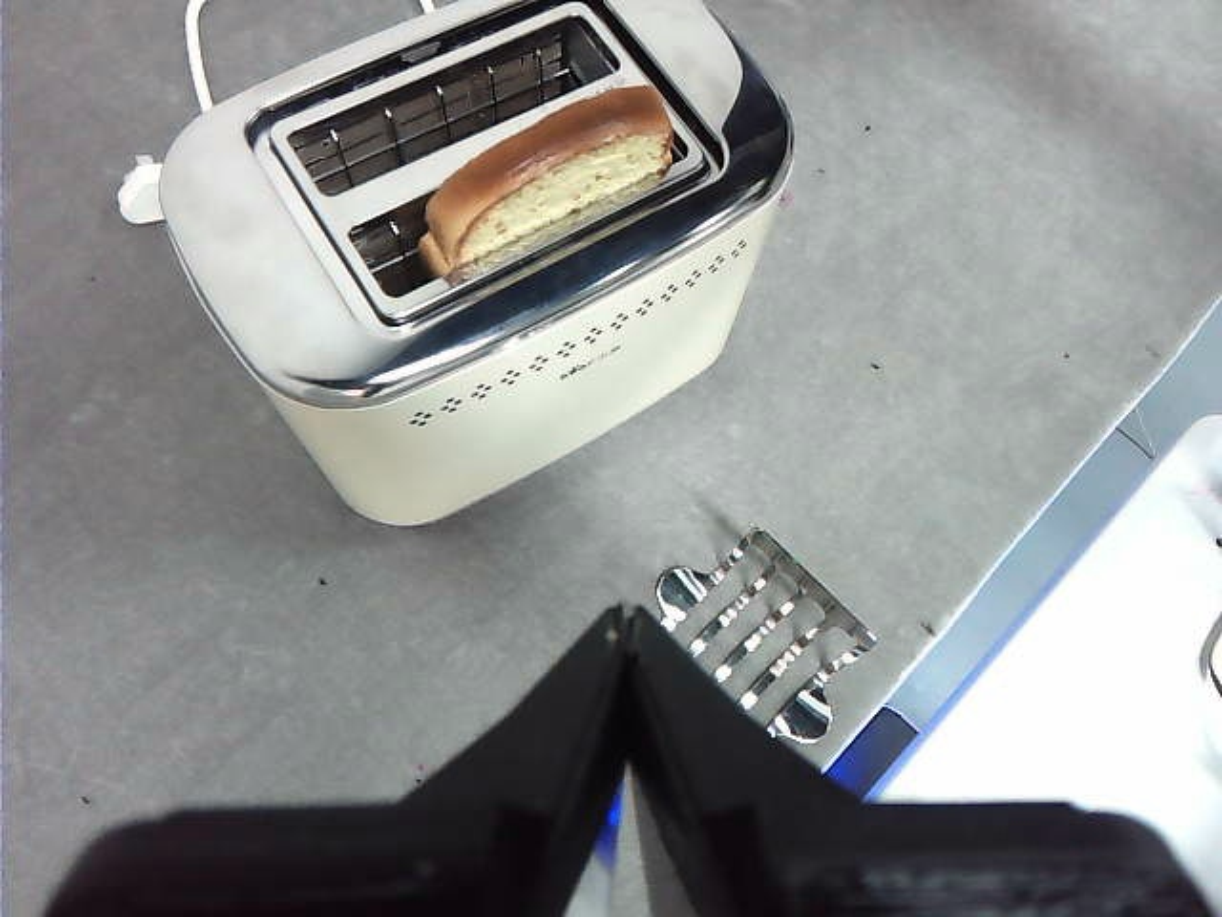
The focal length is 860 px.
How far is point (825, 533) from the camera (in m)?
0.494
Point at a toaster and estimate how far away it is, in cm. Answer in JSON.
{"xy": [430, 390], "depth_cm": 32.5}
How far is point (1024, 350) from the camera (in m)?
0.548
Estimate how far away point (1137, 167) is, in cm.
60.8
